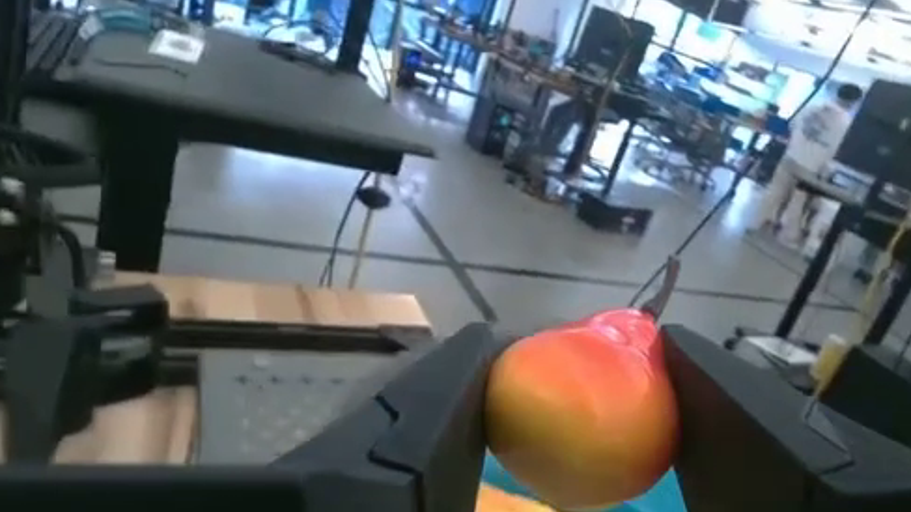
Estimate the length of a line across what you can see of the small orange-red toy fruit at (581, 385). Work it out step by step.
Real size ≈ 2.8 cm
Endpoints: (488, 385), (671, 385)
Size in pixels = 671 - 488 = 183 px
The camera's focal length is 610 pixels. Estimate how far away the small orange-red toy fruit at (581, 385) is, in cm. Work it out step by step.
Distance = focal length × real size / size in pixels = 610 × 2.8 / 183 = 9.3 cm
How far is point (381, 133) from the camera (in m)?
0.889
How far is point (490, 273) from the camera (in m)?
3.052
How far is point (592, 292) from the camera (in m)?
3.257
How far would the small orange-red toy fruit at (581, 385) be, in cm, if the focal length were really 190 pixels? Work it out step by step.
Distance = focal length × real size / size in pixels = 190 × 2.8 / 183 = 2.9 cm
